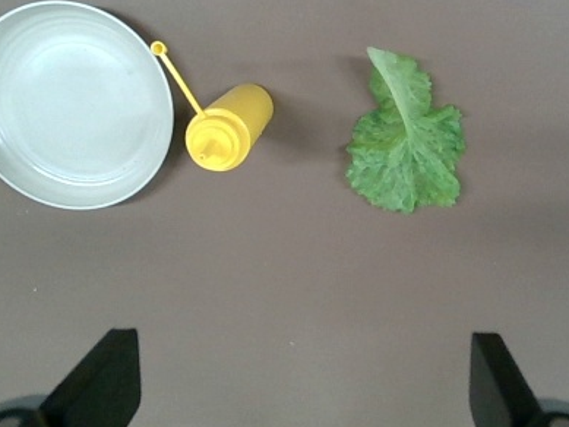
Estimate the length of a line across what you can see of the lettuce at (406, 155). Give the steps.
Physical size ≈ 13.9 cm
Endpoints: (394, 211), (424, 73)
Size in the image = √((424 - 394)² + (211 - 73)²) = 141 px
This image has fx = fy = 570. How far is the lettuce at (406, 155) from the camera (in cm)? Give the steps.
Distance = focal length · physical size / size in the image = 570 · 13.9 / 141 = 56.2 cm
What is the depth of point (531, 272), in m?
0.58
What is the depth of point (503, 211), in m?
0.57
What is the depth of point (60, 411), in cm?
11.3
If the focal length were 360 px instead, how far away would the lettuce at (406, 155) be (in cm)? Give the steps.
Distance = focal length · physical size / size in the image = 360 · 13.9 / 141 = 35.5 cm
